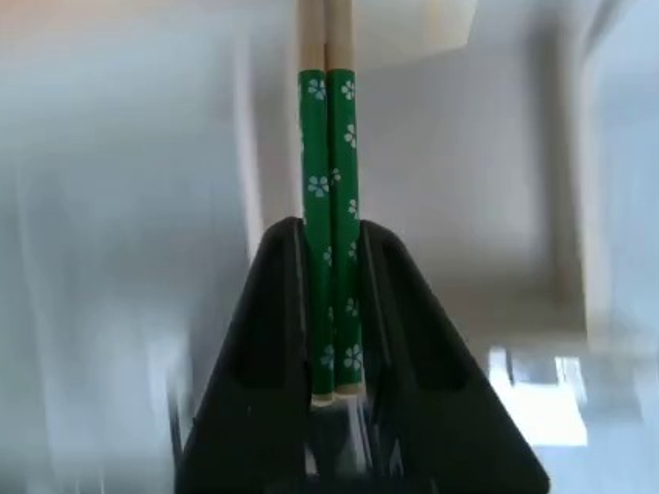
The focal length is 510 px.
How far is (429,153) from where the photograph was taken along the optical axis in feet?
2.078

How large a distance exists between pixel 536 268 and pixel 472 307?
0.287 ft

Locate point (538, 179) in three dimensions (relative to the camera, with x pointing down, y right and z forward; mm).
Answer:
(-78, 243, 610)

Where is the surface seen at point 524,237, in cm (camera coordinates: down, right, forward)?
(-1.1, 23.2, 62.4)

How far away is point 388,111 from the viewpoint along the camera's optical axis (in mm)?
635

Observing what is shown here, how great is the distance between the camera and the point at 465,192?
2.072 ft

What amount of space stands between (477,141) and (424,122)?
67 mm

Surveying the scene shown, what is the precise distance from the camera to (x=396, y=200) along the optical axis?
651 mm

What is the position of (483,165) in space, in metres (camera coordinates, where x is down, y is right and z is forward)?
(-0.097, 0.184, 0.622)

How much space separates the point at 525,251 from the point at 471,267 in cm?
6.5

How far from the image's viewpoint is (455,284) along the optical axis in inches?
25.57

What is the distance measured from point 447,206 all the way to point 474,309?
129 mm

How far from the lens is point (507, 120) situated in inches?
23.90

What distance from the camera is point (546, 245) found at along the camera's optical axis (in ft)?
2.029

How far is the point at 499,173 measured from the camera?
0.619m

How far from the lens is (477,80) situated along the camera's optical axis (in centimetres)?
60.7
